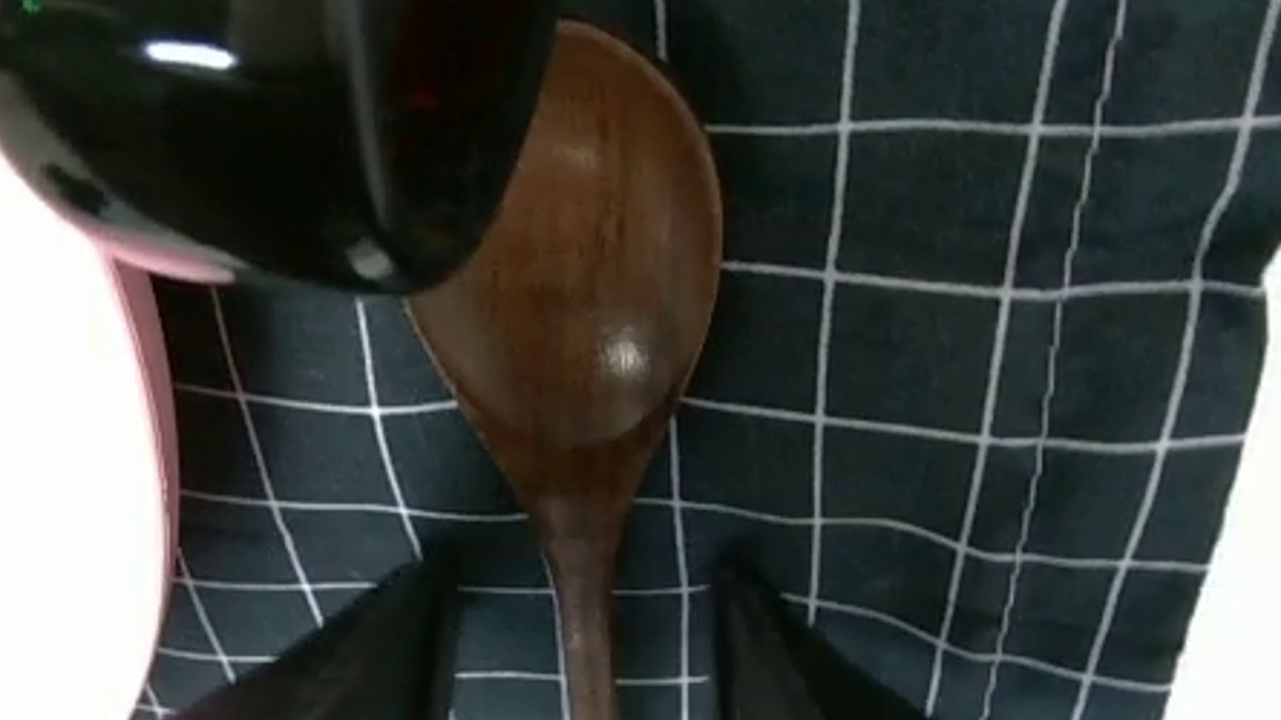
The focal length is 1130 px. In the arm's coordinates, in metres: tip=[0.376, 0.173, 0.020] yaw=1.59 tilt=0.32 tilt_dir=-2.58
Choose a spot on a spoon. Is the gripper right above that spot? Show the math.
Spoon: at (568, 332)
Where the gripper would land: (577, 591)
Error right in the picture ~ 0.004 m
Error up in the picture ~ 0.045 m
Picture right, in the arm's axes = (cos(yaw), sin(yaw)) = (cos(1.59), sin(1.59)) = (-0.019, 1.000)
Picture up, in the arm's axes = (-sin(yaw), cos(yaw)) = (-1.000, -0.019)
Move = error right * picture right + error up * picture up = 0.004 * (-0.019, 1.000) + 0.045 * (-1.000, -0.019) = (-0.045, 0.003) m
Target = tip + move = (0.376, 0.173) + (-0.045, 0.003) = (0.331, 0.176) m
Distance to move = sqrt((-0.045)**2 + 0.003**2) = 0.045 m
Lined up (within 0.02 m)? 0.045 >= 0.02, so no
